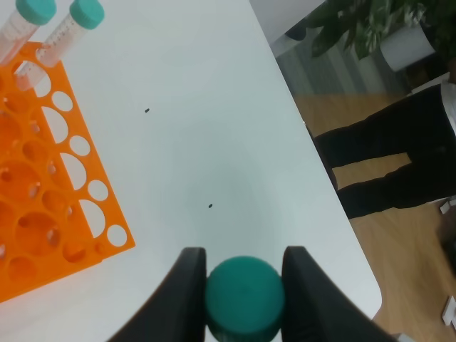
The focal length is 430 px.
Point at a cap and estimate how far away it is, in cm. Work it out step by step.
Pixel: (244, 303)
Opposite edges: (205, 298), (284, 298)
Span in the image = 284 − 205 = 79 px
Actual span ≈ 2.0 cm
Depth = focal length × actual span / span in the image = 430 × 2.0 / 79 = 10.9 cm
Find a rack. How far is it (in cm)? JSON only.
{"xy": [50, 172], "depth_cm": 30.8}
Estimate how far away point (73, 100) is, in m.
0.326
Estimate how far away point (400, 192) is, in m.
1.523
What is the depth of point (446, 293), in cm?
324.3
